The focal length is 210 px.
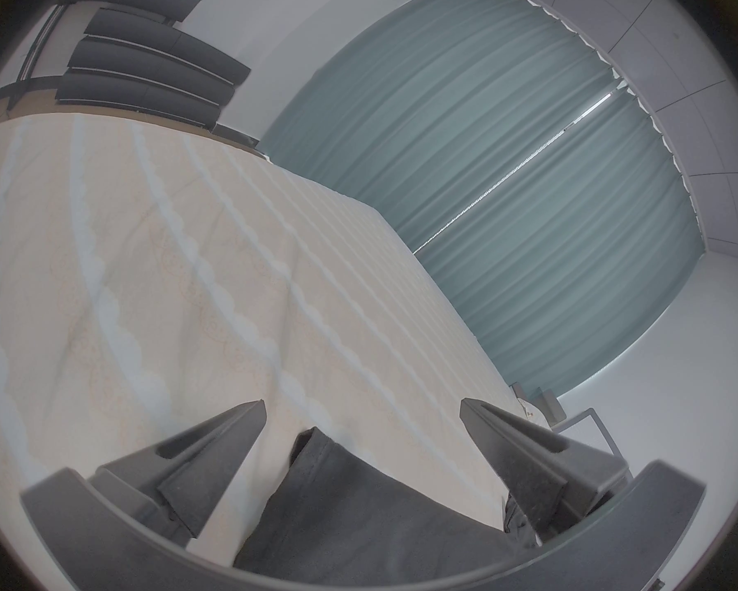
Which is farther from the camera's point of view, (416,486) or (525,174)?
(525,174)

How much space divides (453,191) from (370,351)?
1.36m

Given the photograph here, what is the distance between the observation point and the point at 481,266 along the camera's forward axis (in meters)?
1.30

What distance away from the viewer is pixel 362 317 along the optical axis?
28.1cm

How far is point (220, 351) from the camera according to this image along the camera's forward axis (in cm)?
11.5

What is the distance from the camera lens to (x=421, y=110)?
1.17 m

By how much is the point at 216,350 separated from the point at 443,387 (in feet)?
1.13

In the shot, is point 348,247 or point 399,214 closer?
point 348,247

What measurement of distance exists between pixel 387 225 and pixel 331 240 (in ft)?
2.54

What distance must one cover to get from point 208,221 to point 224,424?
187 mm

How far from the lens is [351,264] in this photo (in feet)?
1.21

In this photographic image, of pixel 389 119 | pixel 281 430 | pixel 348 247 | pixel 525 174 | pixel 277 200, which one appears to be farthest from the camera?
pixel 389 119

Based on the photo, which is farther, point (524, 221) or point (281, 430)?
point (524, 221)

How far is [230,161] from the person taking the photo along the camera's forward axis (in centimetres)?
26.2

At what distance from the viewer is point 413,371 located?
0.30 metres

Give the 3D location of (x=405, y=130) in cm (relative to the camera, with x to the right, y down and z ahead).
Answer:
(25.4, -112.8, 123.5)

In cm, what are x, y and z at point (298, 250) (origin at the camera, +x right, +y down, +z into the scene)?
(-9.0, -5.8, 26.2)

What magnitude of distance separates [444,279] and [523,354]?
850 millimetres

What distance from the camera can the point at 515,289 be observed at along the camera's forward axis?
4.133 feet

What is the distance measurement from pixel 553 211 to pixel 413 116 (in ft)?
3.65

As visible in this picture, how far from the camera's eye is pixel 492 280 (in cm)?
129.5

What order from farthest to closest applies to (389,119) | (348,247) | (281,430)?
(389,119) → (348,247) → (281,430)

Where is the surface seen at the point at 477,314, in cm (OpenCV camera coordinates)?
(74.9, 12.6, 137.4)
